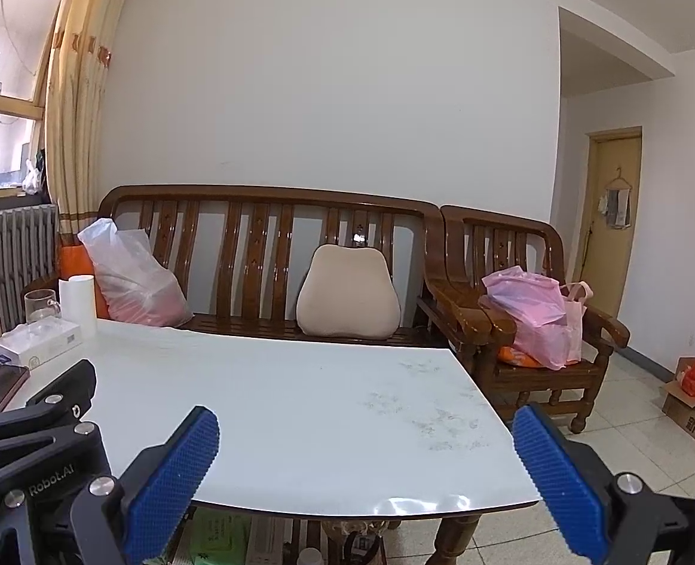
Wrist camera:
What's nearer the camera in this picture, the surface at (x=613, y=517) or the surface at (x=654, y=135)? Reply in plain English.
The surface at (x=613, y=517), by the look of it.
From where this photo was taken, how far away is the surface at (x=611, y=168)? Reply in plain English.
I'd say 2.64 m.
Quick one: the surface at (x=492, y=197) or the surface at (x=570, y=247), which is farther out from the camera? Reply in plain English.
The surface at (x=570, y=247), I'd say.
